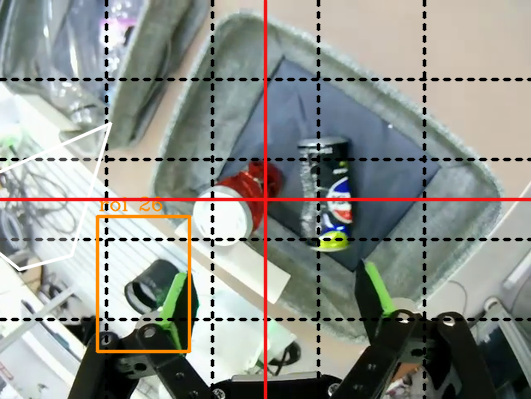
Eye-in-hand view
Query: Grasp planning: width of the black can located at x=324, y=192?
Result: The black can located at x=324, y=192 is approximately 4.7 cm in width.
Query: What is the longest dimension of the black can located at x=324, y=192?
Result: The longest side of the black can located at x=324, y=192 is approximately 11.4 cm.
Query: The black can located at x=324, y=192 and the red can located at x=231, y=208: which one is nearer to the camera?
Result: Out of the black can located at x=324, y=192 and the red can located at x=231, y=208, closest to the camera is the red can.
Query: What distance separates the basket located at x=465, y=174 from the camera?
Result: The basket located at x=465, y=174 is at a depth of 25.8 cm.
